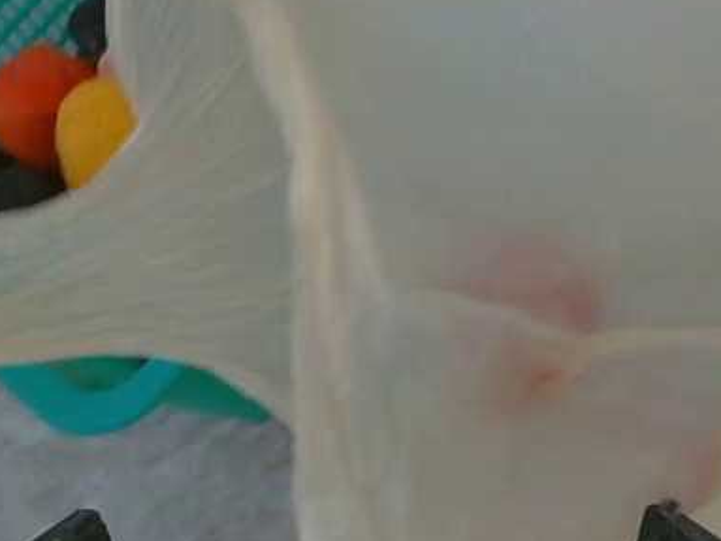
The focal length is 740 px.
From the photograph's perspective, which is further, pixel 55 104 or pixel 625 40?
pixel 55 104

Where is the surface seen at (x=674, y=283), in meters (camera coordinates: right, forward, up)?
(0.106, 0.248, -0.004)

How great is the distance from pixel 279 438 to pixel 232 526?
0.132 ft

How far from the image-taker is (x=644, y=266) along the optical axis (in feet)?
0.82

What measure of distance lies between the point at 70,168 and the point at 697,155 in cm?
28.8

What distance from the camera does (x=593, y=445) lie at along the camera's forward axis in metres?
0.22

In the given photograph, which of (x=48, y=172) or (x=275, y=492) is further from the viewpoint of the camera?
(x=48, y=172)

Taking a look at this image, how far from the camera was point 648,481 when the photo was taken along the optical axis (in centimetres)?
21.9

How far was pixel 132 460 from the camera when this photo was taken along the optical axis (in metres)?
0.34

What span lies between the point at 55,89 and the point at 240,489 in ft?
0.84

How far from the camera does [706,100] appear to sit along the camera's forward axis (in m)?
0.26

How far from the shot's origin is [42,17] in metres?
0.48

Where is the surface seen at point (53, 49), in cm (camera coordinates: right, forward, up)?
(-18.3, 43.8, 13.1)

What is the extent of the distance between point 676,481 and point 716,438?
19 mm

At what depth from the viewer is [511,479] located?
217 millimetres

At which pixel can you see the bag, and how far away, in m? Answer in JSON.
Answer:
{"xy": [595, 110], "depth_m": 0.261}

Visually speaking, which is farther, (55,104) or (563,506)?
(55,104)

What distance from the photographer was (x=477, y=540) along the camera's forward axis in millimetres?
208
